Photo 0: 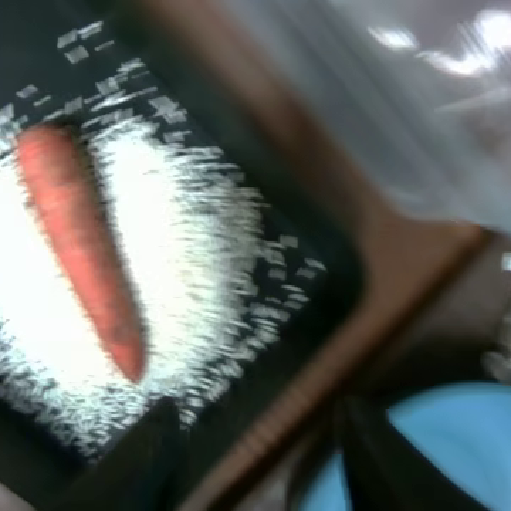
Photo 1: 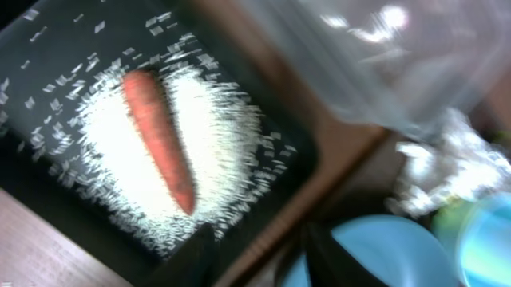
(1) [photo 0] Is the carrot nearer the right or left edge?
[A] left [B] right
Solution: [A]
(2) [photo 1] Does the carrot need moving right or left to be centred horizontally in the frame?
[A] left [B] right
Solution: [B]
